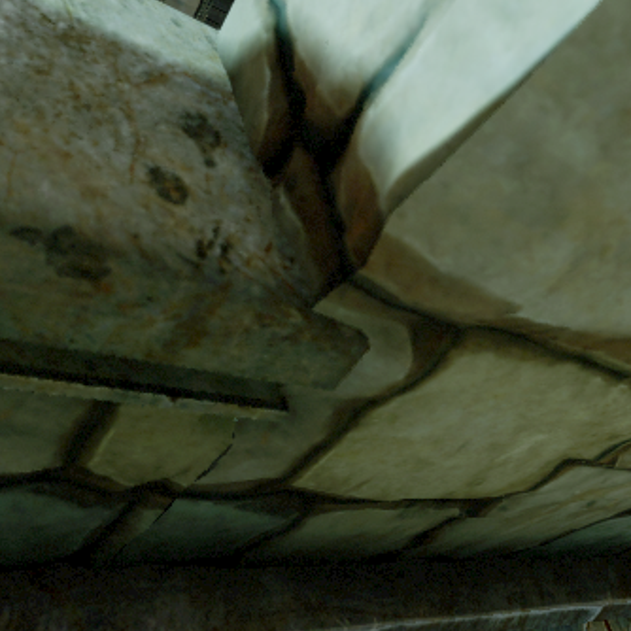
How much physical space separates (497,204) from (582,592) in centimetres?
163

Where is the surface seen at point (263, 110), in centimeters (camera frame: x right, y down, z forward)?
(-6, -23, 71)

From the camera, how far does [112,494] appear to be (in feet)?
2.40

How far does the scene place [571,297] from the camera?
541 mm

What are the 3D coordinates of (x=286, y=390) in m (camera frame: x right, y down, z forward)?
(-0.03, 0.08, 0.64)

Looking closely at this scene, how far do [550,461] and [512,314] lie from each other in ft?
1.75

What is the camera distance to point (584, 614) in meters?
1.66

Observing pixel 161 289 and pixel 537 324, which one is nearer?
pixel 161 289

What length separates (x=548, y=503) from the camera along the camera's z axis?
116 cm

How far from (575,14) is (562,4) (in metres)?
0.01

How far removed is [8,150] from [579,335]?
1.79 ft

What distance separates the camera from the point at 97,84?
2.08ft

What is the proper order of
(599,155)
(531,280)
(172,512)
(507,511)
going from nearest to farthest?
(599,155), (531,280), (172,512), (507,511)

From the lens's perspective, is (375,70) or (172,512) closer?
(375,70)

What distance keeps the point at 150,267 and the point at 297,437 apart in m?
0.32

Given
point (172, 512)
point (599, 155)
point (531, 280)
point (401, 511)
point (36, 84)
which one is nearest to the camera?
point (599, 155)

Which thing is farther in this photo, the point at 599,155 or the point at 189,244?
the point at 189,244

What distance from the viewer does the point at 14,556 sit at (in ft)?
2.84

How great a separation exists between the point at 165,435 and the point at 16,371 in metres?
0.18

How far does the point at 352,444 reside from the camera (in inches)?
29.4

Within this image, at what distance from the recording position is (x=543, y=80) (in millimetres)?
387

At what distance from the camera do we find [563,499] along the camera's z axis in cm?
115

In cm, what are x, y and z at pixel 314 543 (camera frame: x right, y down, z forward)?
(0, 43, 110)
